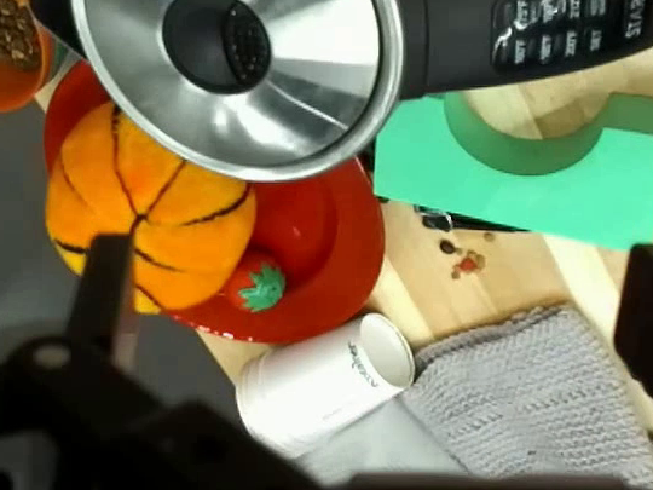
The distance between the camera and the control panel at <575, 23> comes out to 10.5 in.
In this image, the depth of the spot at pixel <104, 18> is roughly 11.3 in.
The segment joining the control panel at <575, 23> and the spot at pixel <104, 18> has a length of 5.9 in.
The camera is separated from the spot at pixel <68, 111> by 23.3 in.
The camera is separated from the spot at pixel <100, 69> by 12.0 in.
The real-world distance between the spot at pixel <33, 271> and the spot at pixel <178, 326> is approximately 17.8 in.
A string stretched from the spot at pixel <100, 69> to the spot at pixel <420, 258> would measure 13.3 in.
When the spot at pixel <178, 326> and the spot at pixel <41, 375> are compared by distance to the camera, the closer is the spot at pixel <41, 375>.
